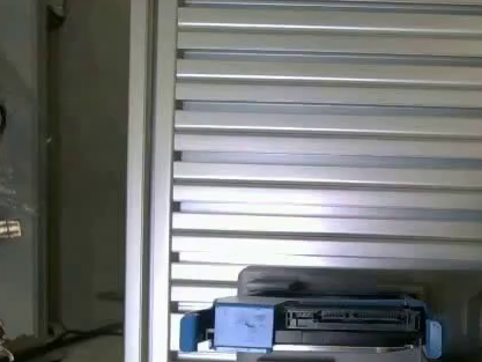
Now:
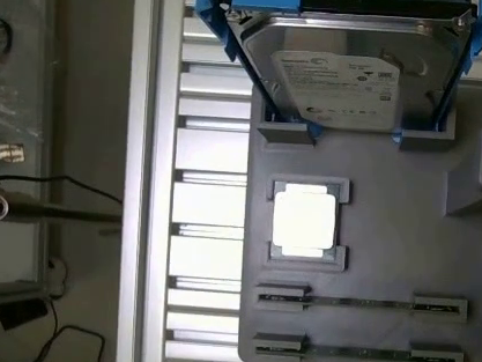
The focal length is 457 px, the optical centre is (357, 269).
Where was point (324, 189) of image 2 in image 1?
out of view
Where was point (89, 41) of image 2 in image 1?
[80, 111]
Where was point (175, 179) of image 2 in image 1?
[170, 358]
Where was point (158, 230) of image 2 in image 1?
out of view
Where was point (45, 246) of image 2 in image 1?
[44, 315]
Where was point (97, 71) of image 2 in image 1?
[89, 140]
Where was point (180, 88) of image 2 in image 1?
[171, 275]
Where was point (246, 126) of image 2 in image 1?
hidden
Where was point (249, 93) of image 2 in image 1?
[234, 278]
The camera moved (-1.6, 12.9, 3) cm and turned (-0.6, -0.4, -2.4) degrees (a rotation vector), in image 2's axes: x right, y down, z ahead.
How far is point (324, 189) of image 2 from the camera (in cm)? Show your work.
Same point in image 1: out of view, so can't triangulate
Depth ≈ 31.5 cm
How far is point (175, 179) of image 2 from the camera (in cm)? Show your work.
Same point in image 1: (170, 358)
Lens distortion: small
Corrected for the turn = (170, 358) rotated by (0.6, 0.4, 2.4) degrees = (171, 345)
Disparity in y = 345 - 179 = 166 px
Pixels from centre = 345 - 269 = 76 px
Depth = (focal length * move down - pixels from centre * move ahead) / disparity = (457 * 12.9 - 76 * 3) / 166 = (5895.3 - 228) / 166 = 5667.3 / 166 = 34.1 cm
